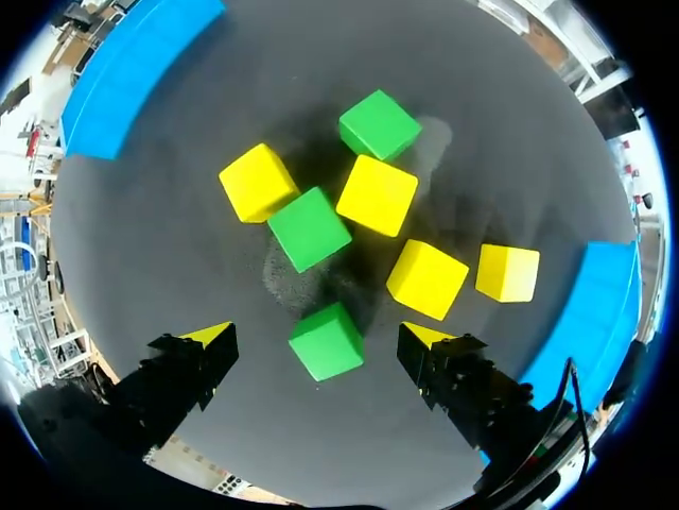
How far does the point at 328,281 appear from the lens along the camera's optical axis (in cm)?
12.9

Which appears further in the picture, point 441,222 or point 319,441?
point 319,441

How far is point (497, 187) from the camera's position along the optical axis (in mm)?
108

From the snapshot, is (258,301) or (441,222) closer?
(441,222)

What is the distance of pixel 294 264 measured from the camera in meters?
0.101

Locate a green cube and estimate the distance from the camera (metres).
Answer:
(327, 341), 0.101 metres

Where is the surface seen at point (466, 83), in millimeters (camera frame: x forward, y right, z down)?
(102, 99, -116)

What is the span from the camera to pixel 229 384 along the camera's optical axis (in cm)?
14.9

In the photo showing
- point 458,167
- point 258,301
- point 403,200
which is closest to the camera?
point 403,200

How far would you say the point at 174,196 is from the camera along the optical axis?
0.458 ft

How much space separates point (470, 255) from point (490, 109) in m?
0.105

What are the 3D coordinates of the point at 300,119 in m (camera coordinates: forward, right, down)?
(0.122, -0.016, -0.079)

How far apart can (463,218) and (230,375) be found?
0.200m

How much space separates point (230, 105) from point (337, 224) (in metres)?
0.122

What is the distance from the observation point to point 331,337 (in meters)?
0.100

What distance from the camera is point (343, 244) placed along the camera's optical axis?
97 millimetres

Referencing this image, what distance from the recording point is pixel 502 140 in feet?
0.339

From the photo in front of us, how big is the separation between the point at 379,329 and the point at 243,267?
93mm
